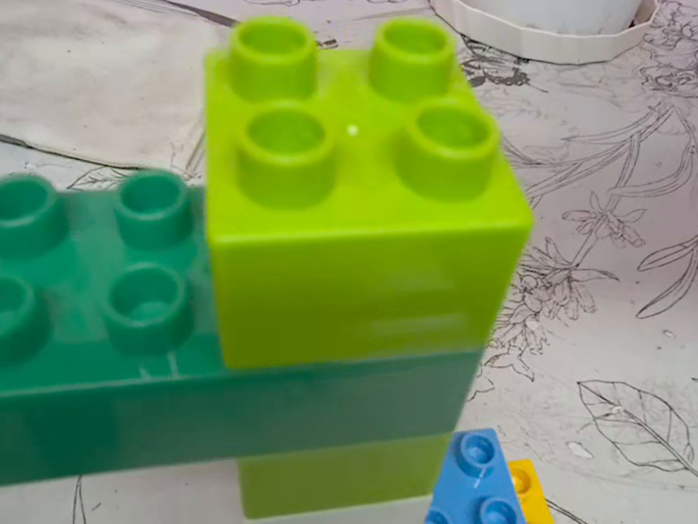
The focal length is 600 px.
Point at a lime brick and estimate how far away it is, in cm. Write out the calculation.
Position in the image: (369, 220)
Edges: (208, 197), (513, 173)
Span in pixels = sqrt((513 - 208)**2 + (197 - 173)**2) = 306 px
True span ~ 3.1 cm
Depth = focal length * true span / span in pixels = 600 * 3.1 / 306 = 6.1 cm
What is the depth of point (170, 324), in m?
0.065
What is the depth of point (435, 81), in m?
0.067
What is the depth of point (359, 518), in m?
0.104
